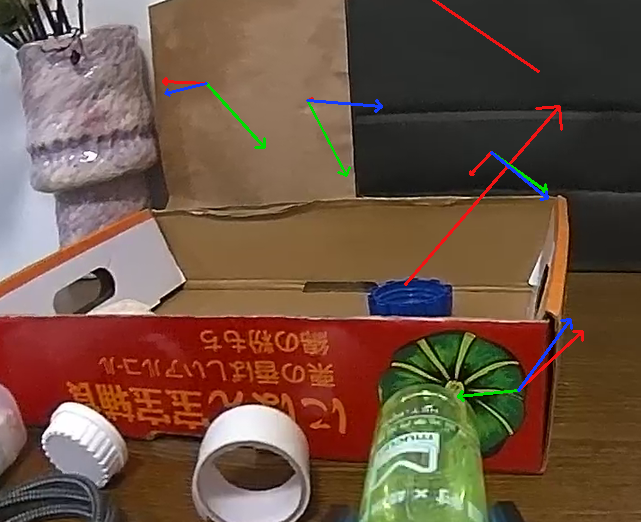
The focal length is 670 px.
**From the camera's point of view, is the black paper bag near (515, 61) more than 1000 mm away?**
No.

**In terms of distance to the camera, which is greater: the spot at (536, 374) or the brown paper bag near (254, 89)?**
The brown paper bag near (254, 89).

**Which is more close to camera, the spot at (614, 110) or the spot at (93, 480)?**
The spot at (93, 480).

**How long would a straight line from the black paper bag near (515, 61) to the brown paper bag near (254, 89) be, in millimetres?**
Around 232 mm.

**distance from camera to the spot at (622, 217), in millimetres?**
Around 474 mm.

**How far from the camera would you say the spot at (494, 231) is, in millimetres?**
Around 452 mm.

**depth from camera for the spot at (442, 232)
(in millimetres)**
Around 466 mm.

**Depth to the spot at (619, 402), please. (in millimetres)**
Around 301 mm.

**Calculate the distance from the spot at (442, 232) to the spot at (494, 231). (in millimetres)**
Around 37 mm.

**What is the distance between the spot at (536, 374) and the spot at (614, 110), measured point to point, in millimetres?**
Around 301 mm.

